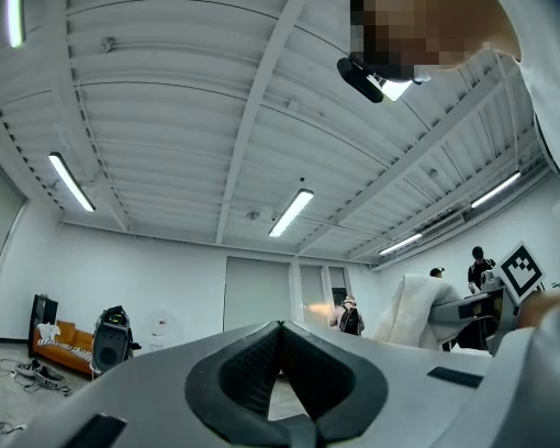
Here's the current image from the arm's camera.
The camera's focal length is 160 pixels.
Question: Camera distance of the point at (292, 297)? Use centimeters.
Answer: 397.9 cm.

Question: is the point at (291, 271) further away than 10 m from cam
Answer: No.

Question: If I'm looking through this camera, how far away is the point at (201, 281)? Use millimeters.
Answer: 3254 mm.

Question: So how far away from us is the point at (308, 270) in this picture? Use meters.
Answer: 4.541 m.

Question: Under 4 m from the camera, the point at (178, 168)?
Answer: Yes.

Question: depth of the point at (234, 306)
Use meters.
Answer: 3.313 m.

